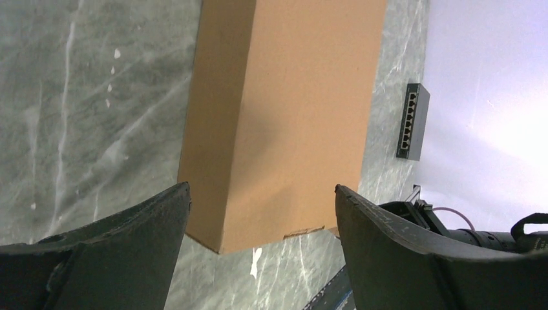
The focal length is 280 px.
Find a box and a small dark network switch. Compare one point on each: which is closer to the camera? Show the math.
Box: pixel (286, 58), depth: about 18.8 cm
Small dark network switch: pixel (417, 95), depth: about 57.6 cm
Depths: 18.8 < 57.6
Answer: box
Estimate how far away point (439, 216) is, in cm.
78.4
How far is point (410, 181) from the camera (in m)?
0.719
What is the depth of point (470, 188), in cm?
71.6
